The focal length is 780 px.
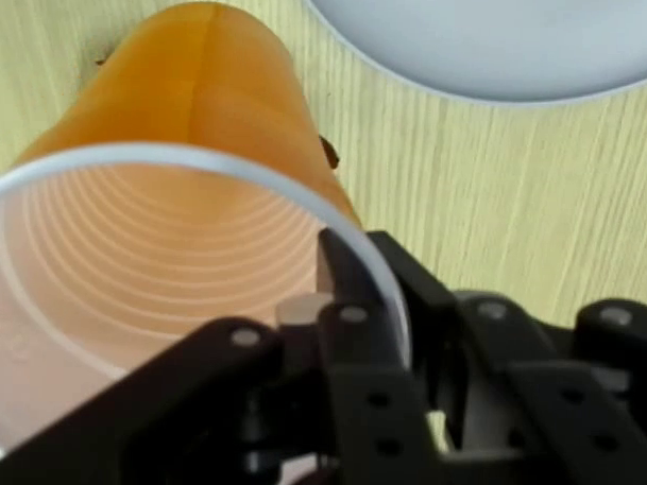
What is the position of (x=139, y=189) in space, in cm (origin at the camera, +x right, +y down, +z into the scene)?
(-5.2, -1.5, 21.5)

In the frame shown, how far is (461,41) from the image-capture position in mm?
360

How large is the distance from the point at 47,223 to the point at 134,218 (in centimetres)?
3.1

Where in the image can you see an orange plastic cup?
(206, 90)

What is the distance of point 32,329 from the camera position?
0.161 m

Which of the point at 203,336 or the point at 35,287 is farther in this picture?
the point at 35,287

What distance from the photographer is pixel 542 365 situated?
11.2cm

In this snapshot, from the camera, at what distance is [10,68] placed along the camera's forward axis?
0.342 m

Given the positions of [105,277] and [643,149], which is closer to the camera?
[105,277]

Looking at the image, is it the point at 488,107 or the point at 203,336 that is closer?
the point at 203,336

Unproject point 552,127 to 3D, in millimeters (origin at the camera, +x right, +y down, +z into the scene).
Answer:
(110, -57, 396)

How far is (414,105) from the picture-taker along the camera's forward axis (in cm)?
37.9

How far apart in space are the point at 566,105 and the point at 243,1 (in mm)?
165

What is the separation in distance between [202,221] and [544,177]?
24.8 cm

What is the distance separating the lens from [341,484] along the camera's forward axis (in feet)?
0.285

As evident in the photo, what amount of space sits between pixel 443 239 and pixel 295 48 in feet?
0.465

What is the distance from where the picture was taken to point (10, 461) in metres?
0.092

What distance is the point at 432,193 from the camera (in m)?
0.413
